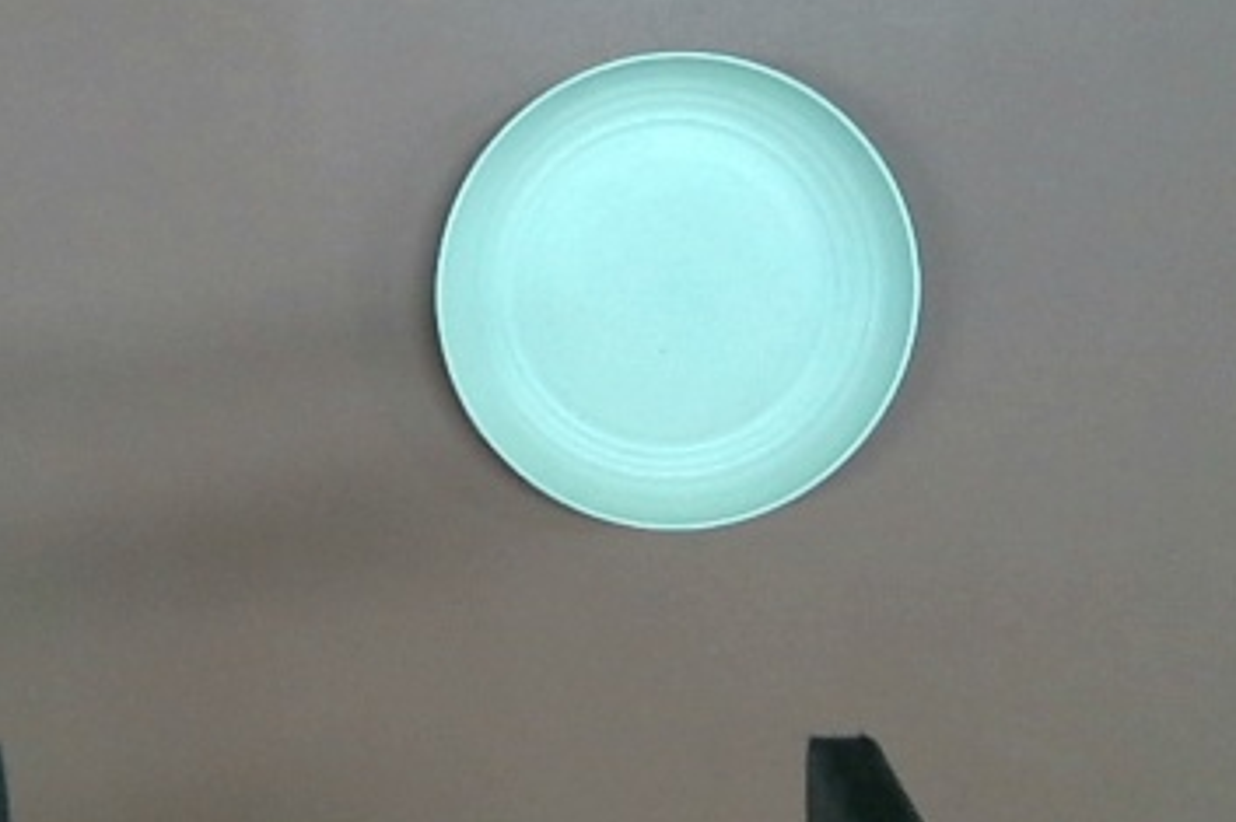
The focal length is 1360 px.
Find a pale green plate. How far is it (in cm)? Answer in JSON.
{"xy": [681, 250], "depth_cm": 64.1}
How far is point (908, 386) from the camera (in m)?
0.650
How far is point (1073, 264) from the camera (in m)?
0.642
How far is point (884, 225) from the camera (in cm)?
62.6
